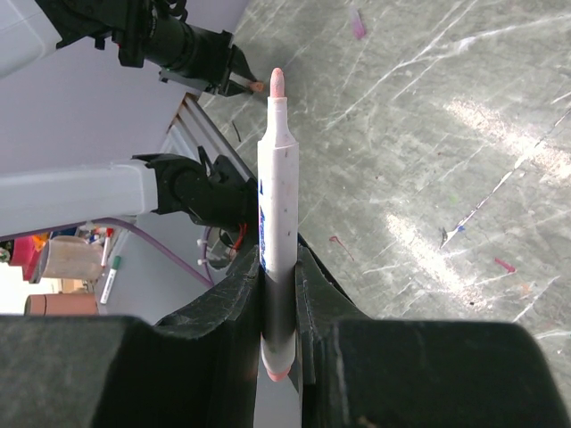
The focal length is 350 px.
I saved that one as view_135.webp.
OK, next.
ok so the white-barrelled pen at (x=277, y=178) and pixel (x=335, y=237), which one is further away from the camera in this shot pixel (x=335, y=237)
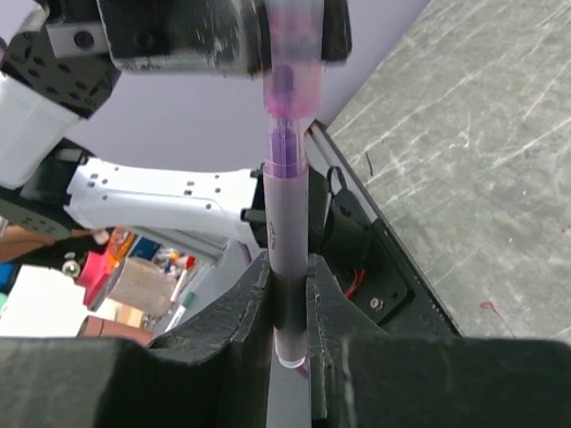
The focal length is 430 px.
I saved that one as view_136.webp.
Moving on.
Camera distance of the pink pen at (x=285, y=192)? 105 mm
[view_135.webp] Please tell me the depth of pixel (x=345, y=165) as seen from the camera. 401 mm
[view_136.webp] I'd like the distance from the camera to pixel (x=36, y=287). 2528 mm
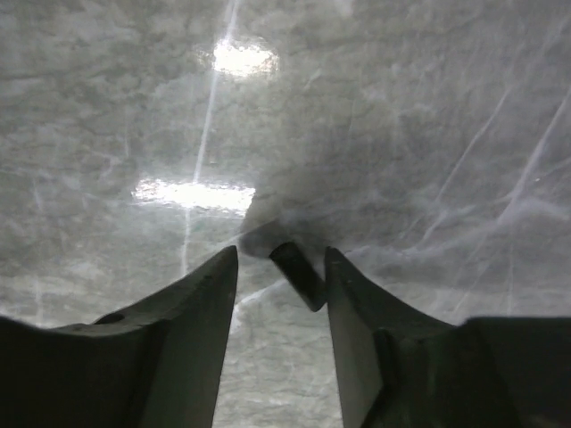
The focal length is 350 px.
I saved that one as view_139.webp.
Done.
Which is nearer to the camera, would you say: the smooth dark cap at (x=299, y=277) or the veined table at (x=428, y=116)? the veined table
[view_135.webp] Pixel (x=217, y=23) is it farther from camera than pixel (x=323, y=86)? yes
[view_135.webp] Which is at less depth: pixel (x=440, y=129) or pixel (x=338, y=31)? pixel (x=440, y=129)
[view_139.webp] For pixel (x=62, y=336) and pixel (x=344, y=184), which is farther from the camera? pixel (x=344, y=184)
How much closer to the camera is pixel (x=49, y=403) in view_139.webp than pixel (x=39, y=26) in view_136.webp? 195 mm
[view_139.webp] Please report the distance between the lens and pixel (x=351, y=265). 118 mm
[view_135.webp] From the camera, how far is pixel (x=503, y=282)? 279 mm
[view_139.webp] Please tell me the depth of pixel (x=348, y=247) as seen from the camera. 146 mm
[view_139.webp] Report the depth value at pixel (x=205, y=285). 99 mm
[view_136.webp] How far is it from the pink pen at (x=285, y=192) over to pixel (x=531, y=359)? 77 mm
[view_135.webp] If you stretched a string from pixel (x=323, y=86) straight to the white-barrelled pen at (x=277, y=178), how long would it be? 370 mm
